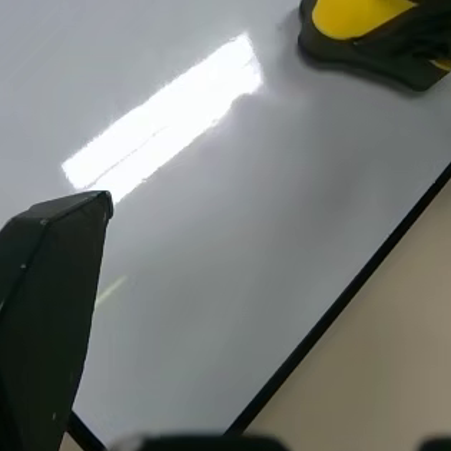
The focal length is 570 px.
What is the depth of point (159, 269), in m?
0.20
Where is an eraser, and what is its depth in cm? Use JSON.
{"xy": [345, 10], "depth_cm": 23.5}
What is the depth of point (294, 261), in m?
0.21
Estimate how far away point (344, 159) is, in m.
0.24
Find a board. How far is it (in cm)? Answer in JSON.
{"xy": [80, 33], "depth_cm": 21.3}
